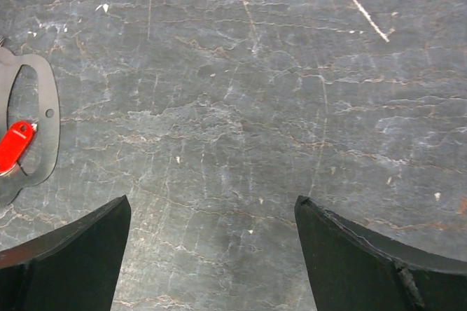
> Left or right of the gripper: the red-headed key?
left
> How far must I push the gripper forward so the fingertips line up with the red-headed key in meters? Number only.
0.095
